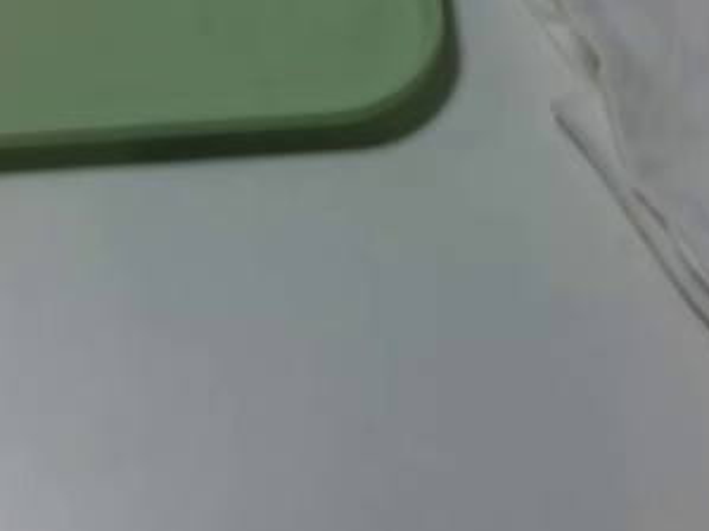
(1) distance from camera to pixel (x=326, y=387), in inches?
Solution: Pixel (x=326, y=387) sits about 15.0 in away.
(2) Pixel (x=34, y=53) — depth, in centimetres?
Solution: The camera is 41.7 cm from pixel (x=34, y=53).
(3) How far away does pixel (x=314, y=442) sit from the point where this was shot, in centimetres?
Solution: Around 37.5 cm.
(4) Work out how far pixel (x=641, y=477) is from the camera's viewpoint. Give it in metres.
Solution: Roughly 0.374 m.
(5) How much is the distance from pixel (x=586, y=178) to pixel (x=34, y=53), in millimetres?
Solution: 164 mm or so.
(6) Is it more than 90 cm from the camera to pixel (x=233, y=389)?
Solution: nope
